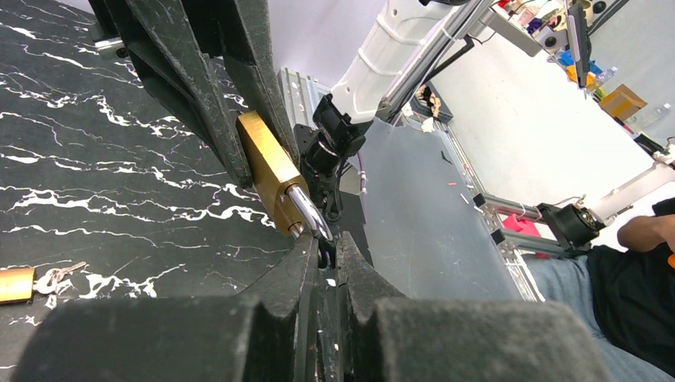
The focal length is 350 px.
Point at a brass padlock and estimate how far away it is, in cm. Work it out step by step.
Pixel: (17, 278)
Endpoints: (17, 268), (17, 301)
Apparent size = 301 - 268 = 33 px
Physical size ≈ 3.0 cm
Depth = focal length * physical size / apparent size = 350 * 3.0 / 33 = 31.8 cm
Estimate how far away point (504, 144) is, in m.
2.526
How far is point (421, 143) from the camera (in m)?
0.918
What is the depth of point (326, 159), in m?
0.583
